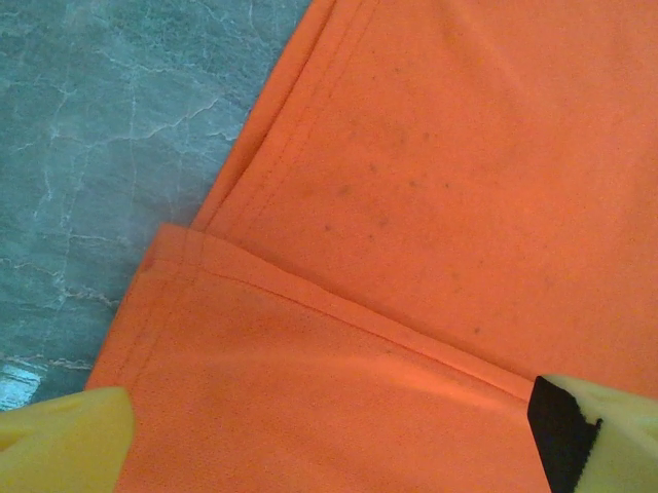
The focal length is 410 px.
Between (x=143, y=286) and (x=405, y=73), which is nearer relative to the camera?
(x=143, y=286)

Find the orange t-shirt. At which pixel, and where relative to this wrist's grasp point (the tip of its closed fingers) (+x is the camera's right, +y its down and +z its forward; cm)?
(432,154), offset (4.8, -7.7, 9.1)

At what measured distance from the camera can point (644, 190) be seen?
22.1 centimetres

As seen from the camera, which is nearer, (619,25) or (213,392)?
(213,392)

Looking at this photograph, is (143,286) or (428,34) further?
(428,34)

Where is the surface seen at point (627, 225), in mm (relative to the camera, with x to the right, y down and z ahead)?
(166, -12, 220)

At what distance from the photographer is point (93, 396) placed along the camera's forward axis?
83 millimetres

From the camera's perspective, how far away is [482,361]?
19.9 centimetres

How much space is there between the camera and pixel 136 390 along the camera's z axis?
157 millimetres

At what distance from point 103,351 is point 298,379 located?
78 millimetres

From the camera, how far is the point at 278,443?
0.174 m

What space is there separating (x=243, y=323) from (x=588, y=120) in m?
0.200

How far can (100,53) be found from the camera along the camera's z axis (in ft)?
0.477

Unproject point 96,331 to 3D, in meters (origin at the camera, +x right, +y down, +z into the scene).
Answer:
(-0.086, 0.032, 0.152)

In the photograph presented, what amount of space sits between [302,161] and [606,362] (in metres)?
0.200

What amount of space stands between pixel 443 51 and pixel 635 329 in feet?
0.615

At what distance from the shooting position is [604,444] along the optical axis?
70mm

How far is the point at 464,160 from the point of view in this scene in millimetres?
189
